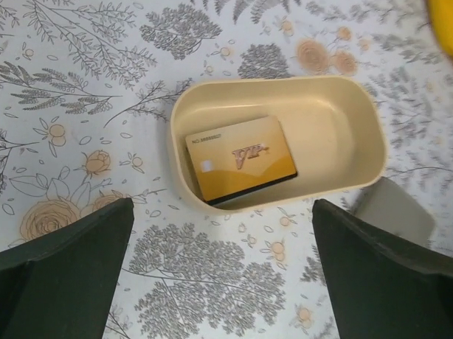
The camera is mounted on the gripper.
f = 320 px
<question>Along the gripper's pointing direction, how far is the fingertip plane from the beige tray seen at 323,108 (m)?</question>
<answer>0.165</answer>
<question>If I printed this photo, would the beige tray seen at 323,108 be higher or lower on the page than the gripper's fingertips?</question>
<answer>higher</answer>
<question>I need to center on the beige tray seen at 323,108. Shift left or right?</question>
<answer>right</answer>
